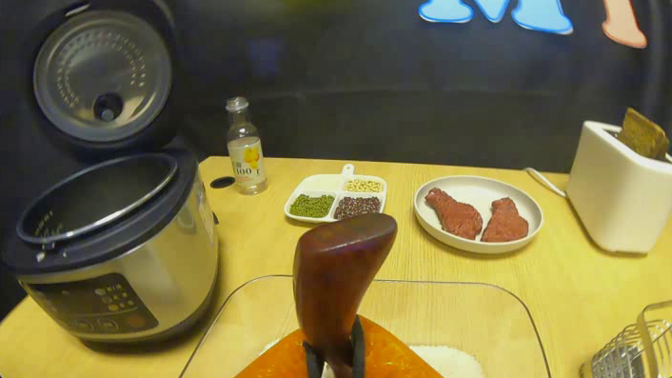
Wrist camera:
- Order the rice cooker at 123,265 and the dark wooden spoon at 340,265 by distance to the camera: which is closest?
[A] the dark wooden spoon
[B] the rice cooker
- A
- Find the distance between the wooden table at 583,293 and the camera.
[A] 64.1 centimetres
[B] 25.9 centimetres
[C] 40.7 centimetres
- B
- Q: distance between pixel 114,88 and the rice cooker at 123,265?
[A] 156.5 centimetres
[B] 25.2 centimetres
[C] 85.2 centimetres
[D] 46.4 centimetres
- B
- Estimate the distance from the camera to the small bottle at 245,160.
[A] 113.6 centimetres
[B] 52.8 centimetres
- B
